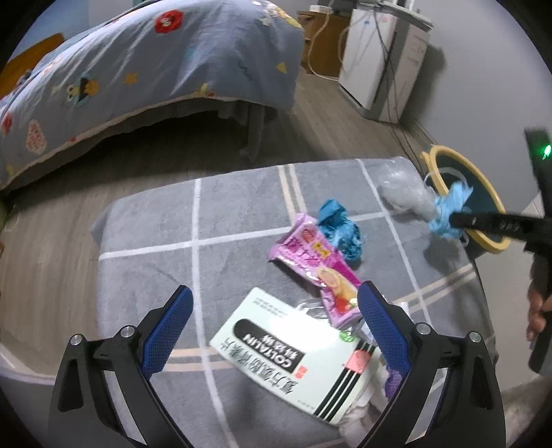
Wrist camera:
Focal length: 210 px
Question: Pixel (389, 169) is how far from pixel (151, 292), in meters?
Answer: 0.369 m

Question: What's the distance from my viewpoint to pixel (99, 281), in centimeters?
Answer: 18.6 cm

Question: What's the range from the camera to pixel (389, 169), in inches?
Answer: 11.6 in

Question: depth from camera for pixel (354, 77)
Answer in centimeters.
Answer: 85.7 cm

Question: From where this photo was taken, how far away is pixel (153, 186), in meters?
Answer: 0.564 m

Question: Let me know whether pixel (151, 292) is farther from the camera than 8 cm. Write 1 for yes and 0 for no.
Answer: 1

